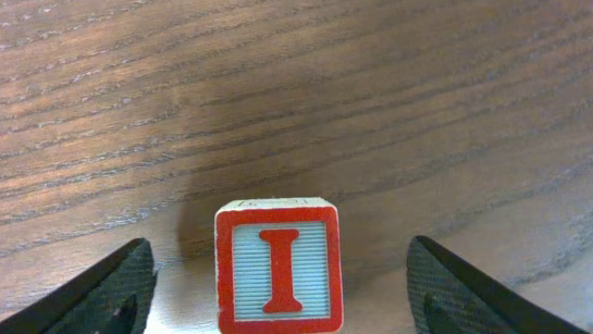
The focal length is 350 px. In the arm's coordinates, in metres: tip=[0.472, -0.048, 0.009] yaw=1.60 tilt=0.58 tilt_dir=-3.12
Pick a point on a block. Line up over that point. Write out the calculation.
Block: pixel (276, 234)
Where the gripper would land: (274, 266)
Error right in the picture ≈ 0.000 m
Error up in the picture ≈ 0.010 m
Picture right, in the arm's axes = (cos(yaw), sin(yaw)) = (cos(1.60), sin(1.60)) = (-0.029, 1.000)
Picture up, in the arm's axes = (-sin(yaw), cos(yaw)) = (-1.000, -0.029)
Move = error right × picture right + error up × picture up = 0.000 × (-0.029, 1.000) + 0.010 × (-1.000, -0.029) = (-0.010, 0.000) m
Target = tip + move = (0.472, -0.048) + (-0.010, 0.000) = (0.462, -0.048) m
Length of the move = √((-0.010)² + 0.000²) = 0.010 m
Lined up before moving (within 0.02 m)? 0.010 < 0.02, so yes
